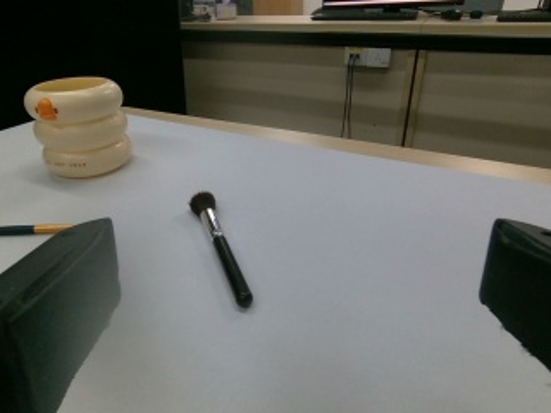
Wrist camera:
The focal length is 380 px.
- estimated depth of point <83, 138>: 40.2 cm
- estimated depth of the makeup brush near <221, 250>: 28.9 cm
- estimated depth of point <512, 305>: 7.9 cm
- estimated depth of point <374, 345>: 22.2 cm
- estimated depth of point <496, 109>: 137.1 cm
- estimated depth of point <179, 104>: 153.5 cm
